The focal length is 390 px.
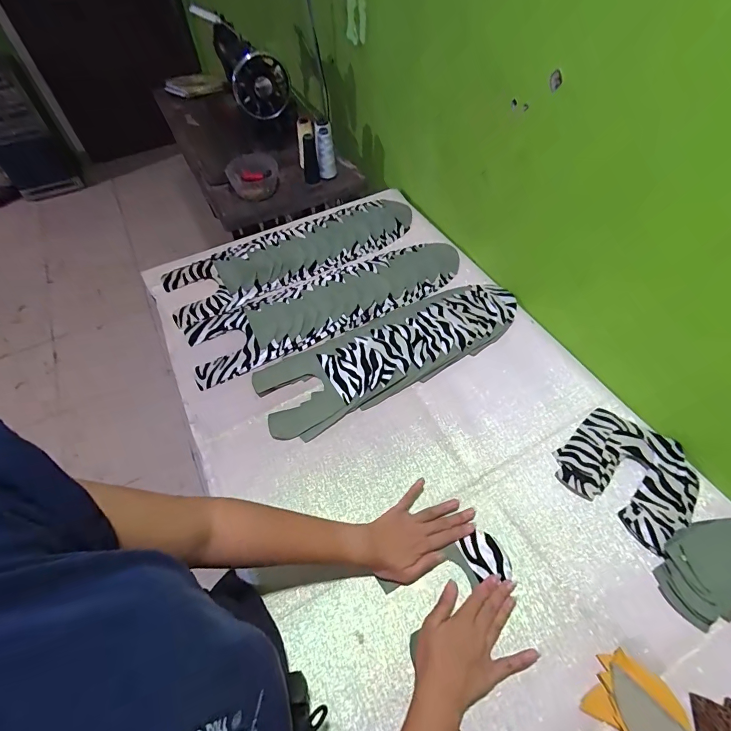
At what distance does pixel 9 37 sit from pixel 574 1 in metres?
1.819

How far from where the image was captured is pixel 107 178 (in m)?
1.789

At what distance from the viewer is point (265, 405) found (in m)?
0.623

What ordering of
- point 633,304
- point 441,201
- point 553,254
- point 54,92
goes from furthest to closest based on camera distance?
1. point 54,92
2. point 441,201
3. point 553,254
4. point 633,304

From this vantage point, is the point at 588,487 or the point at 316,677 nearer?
the point at 316,677

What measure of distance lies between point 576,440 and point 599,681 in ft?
0.929

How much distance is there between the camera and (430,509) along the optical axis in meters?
0.513

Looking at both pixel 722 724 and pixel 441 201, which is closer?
pixel 722 724

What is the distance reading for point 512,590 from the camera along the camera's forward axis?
0.463 m

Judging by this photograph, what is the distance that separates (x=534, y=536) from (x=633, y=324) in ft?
1.184

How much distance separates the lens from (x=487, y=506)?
20.78 inches

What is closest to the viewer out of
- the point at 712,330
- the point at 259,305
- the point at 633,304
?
the point at 712,330

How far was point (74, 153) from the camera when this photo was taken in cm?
166.4

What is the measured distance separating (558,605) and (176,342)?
69.1 centimetres

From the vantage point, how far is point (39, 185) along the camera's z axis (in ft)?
5.598

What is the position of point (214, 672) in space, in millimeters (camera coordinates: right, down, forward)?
(-86, 174, 219)

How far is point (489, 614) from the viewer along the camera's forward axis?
0.440 meters

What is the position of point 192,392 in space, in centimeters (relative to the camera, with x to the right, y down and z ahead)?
(-28.9, 4.5, 64.2)

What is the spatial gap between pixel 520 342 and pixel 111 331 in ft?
5.015

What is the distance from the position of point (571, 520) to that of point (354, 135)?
1111 mm

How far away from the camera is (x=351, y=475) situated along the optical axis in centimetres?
55.5

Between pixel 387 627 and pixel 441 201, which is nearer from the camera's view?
pixel 387 627

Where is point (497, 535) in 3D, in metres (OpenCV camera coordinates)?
(0.174, 0.223, 0.508)
